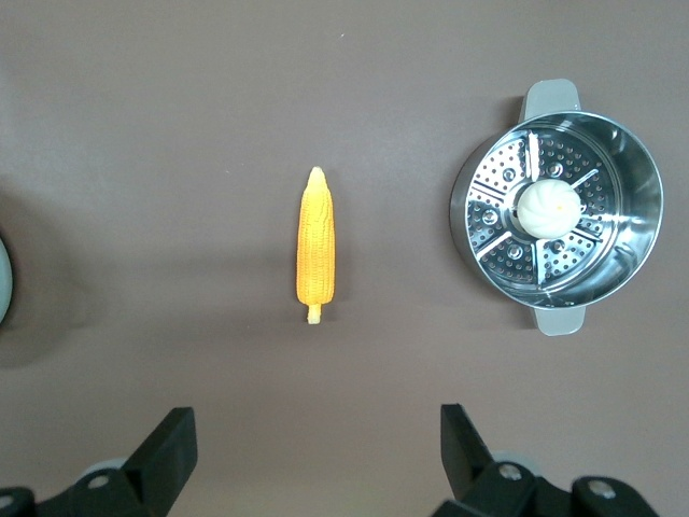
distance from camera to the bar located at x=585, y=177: no bar visible
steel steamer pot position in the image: x=610, y=259
